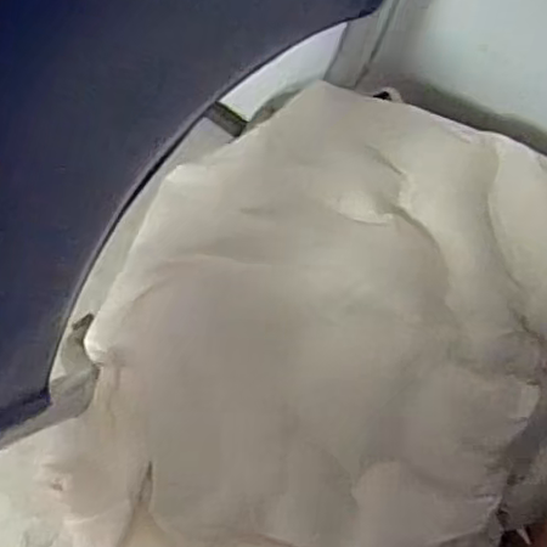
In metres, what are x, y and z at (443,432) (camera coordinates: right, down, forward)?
(0.099, 0.092, 0.427)

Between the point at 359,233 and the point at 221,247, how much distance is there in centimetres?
8.5

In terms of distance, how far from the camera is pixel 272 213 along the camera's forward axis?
0.469 meters

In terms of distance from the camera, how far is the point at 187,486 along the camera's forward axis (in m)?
0.422

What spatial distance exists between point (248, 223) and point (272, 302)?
6.2cm

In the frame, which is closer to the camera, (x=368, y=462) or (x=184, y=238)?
(x=368, y=462)

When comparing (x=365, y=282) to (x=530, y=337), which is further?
(x=530, y=337)

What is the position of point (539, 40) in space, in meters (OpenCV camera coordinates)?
(0.254, -0.222, 0.718)

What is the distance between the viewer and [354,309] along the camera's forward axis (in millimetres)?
429

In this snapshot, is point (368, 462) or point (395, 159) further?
point (395, 159)

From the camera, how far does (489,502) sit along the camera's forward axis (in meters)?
0.441

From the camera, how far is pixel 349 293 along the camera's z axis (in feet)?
1.415

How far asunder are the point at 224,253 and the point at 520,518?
0.274m

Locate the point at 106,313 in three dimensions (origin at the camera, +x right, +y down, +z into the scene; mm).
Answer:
(-112, 27, 501)

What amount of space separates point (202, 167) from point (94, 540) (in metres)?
0.251

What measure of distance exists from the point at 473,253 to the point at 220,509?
0.223 metres

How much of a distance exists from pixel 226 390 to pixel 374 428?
8.8 cm

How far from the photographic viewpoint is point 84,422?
44.3 centimetres

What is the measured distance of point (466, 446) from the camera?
1.405 feet

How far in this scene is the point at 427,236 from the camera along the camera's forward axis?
18.48 inches

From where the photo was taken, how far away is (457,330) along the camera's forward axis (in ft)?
1.491
